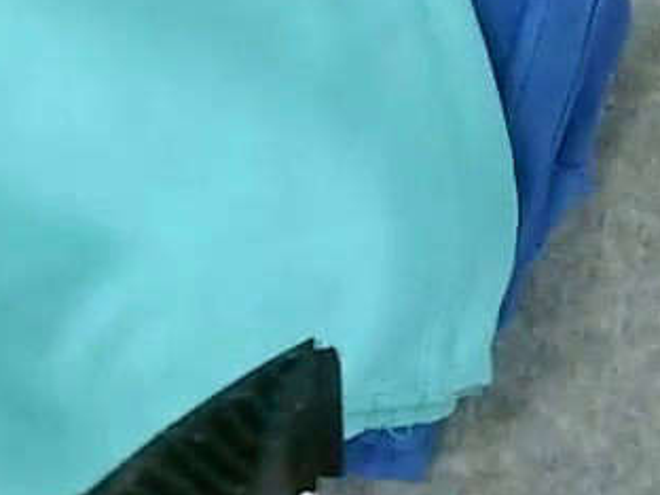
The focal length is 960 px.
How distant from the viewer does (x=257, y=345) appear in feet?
0.667

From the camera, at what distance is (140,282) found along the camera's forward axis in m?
0.198

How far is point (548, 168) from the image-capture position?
8.98 inches

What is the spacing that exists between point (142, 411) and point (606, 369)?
5.09 inches

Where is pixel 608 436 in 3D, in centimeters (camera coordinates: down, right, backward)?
(5.3, 7.7, -26.2)

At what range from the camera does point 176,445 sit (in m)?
0.110

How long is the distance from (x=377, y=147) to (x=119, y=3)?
0.194 ft

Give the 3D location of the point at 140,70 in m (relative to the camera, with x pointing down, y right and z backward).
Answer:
(-0.035, -0.038, -0.195)

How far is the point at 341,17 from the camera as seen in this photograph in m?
0.207

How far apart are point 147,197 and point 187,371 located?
0.037 m

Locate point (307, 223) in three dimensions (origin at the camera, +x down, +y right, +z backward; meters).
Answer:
(-0.005, -0.005, -0.202)

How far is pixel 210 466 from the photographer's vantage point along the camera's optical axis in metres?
0.107

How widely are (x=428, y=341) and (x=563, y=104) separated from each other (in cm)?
6.5

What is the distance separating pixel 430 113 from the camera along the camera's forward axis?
0.210 metres

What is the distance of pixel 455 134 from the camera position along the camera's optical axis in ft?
0.695

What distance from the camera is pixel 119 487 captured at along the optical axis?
103 mm

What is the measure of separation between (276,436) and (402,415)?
11.4cm

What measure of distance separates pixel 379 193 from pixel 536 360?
0.083m
